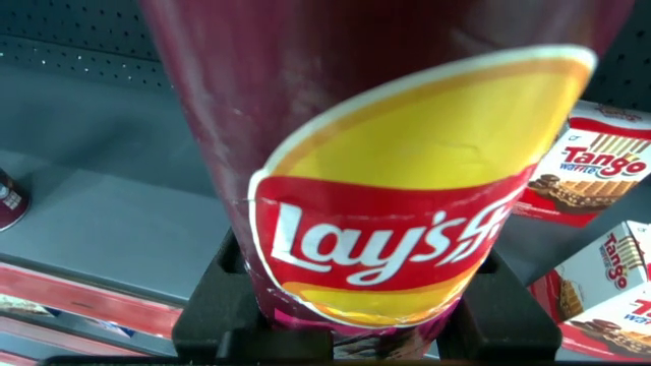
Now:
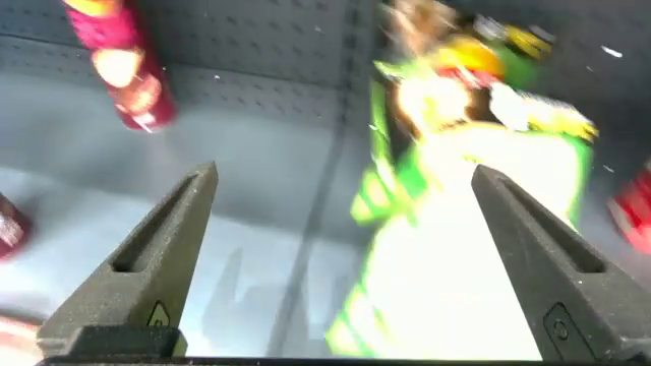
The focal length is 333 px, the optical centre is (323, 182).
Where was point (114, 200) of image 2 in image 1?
[95, 177]
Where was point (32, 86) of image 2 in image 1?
[22, 75]
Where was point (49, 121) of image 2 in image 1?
[38, 108]
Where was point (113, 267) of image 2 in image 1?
on the gripper
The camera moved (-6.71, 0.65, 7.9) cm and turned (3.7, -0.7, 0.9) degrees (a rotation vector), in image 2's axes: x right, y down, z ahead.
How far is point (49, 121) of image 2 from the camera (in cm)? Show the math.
In image 1: (38, 108)
Lens distortion: small
Without the rotation = (38, 108) rotated by (-3.7, 0.7, -0.9) degrees = (47, 135)
Disparity in y = 135 - 121 = 14 px
Pixels from centre = 135 - 182 = -47 px
Depth = (focal length × move down - pixels from centre × move ahead) / disparity = (333 × 0.65 - (-47) × 7.9) / 14 = (216.45 - (-371.3)) / 14 = 587.75 / 14 = 42.0 cm
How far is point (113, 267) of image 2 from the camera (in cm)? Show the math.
In image 1: it moves with the camera, so can't triangulate
Depth ≈ 7.3 cm
